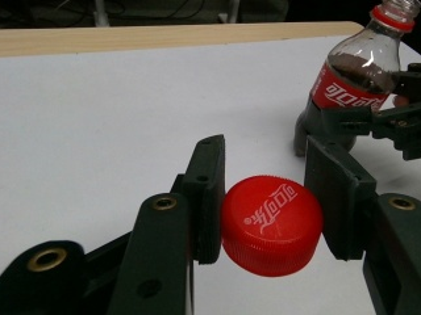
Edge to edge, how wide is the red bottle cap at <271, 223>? around 2.9 cm
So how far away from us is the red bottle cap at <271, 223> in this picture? around 8.1 cm
